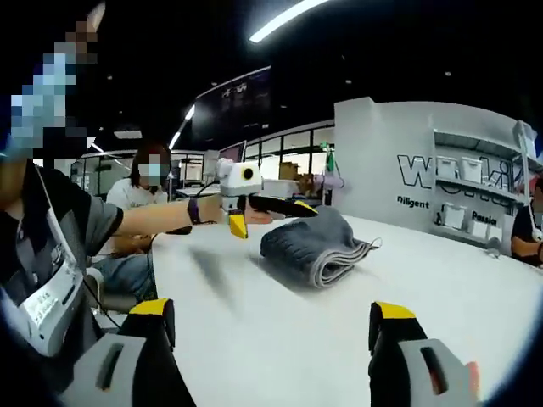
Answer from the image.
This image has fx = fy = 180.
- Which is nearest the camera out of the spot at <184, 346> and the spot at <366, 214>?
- The spot at <184, 346>
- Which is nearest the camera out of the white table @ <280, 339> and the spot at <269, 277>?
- The white table @ <280, 339>
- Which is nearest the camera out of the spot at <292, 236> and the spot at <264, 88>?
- The spot at <292, 236>
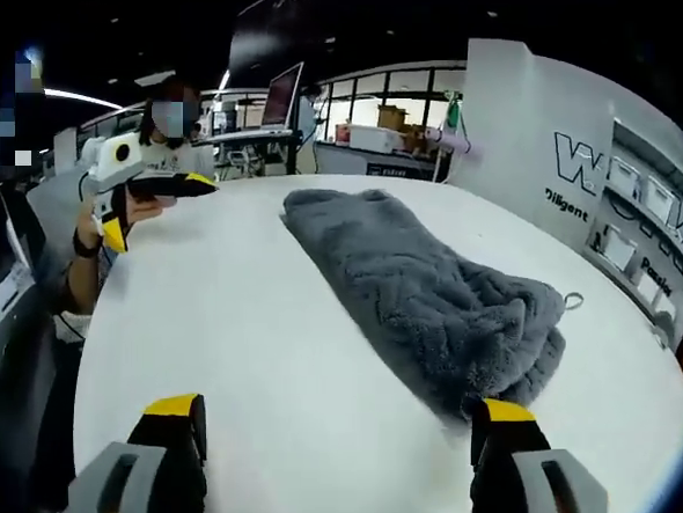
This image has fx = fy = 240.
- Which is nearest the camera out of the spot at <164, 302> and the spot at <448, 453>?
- The spot at <448, 453>
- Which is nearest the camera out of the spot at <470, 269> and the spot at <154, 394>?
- The spot at <154, 394>
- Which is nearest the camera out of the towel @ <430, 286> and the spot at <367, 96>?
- The towel @ <430, 286>
